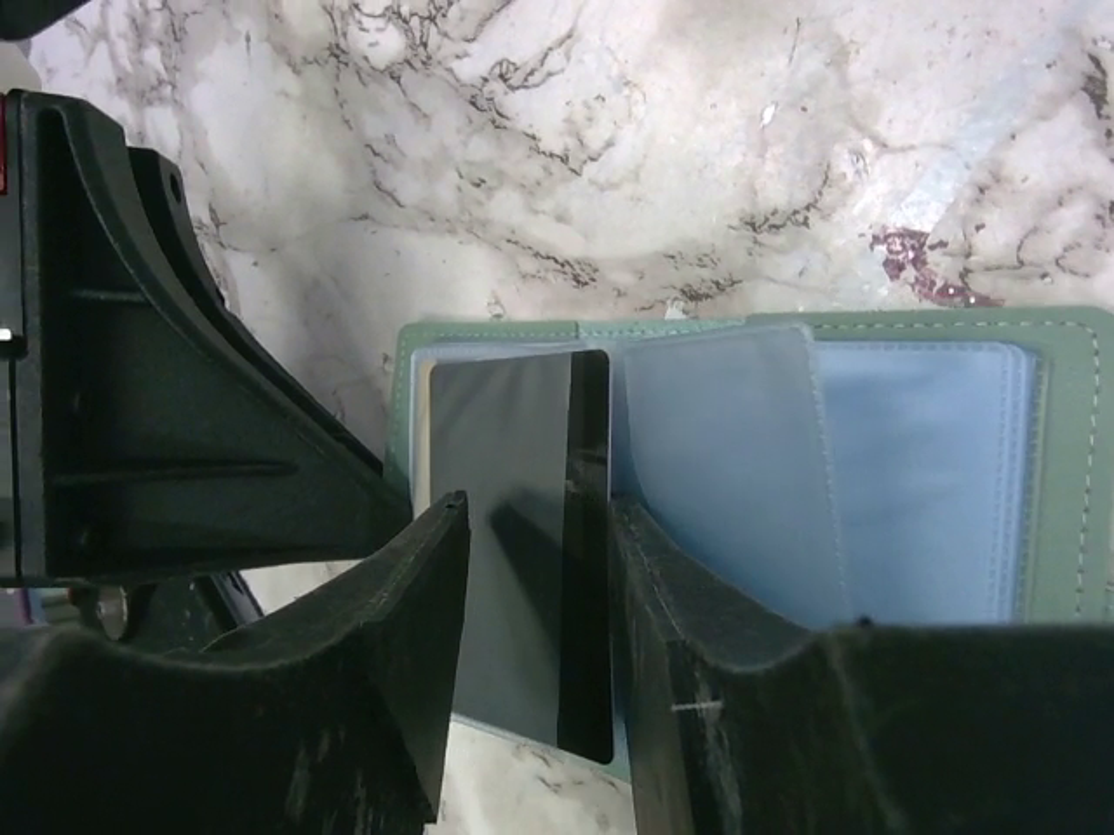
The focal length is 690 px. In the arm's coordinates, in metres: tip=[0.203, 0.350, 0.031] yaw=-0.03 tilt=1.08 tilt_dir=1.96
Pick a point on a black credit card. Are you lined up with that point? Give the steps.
Black credit card: at (496, 418)
Spot straight below the gripper: (539, 511)
Gap right in the picture: about -0.013 m
Gap up in the picture: about 0.022 m
Picture right, in the arm's axes = (cos(yaw), sin(yaw)) = (cos(-0.03), sin(-0.03)) = (1.000, -0.030)
Picture up, in the arm's axes = (-sin(yaw), cos(yaw)) = (0.030, 1.000)
Move = gap right * picture right + gap up * picture up = -0.013 * (1.000, -0.030) + 0.022 * (0.030, 1.000) = (-0.012, 0.022) m
New position = tip + move = (0.203, 0.350) + (-0.012, 0.022) = (0.191, 0.372) m
Length of the move = sqrt((-0.012)^2 + 0.022^2) = 0.025 m
Lined up (within 0.02 m)? 0.025 >= 0.02, so no
